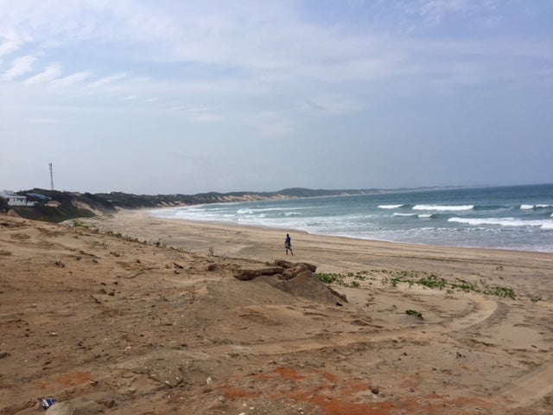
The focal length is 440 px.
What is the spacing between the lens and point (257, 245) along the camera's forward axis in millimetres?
24406

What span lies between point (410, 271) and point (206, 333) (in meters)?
11.9

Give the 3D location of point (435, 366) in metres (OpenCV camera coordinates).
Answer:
(2.16, 2.16, 6.01)

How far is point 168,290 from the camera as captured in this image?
7.94 meters

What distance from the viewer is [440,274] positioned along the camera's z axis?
15.7 m

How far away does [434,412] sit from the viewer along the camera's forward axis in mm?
4438

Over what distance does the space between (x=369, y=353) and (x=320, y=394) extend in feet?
6.25

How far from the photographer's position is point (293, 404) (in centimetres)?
426

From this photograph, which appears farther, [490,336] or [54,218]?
[54,218]

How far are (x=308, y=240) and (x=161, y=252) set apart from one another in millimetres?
16544

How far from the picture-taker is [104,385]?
437 centimetres

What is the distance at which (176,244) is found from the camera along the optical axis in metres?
23.6

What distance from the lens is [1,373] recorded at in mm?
4469

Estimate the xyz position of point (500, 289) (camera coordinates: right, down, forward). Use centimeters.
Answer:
(656, 239, 1288)

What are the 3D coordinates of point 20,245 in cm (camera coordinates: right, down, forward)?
(-546, 82, 938)

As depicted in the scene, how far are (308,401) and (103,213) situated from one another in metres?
61.4

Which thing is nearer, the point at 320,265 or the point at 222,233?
the point at 320,265

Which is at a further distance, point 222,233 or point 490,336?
point 222,233

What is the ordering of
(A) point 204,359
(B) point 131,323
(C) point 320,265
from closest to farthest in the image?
(A) point 204,359 → (B) point 131,323 → (C) point 320,265

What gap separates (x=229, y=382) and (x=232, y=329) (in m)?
1.63

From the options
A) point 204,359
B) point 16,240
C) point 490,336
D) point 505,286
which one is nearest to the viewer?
point 204,359

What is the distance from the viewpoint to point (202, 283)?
8.48m

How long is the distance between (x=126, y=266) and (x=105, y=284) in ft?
5.44
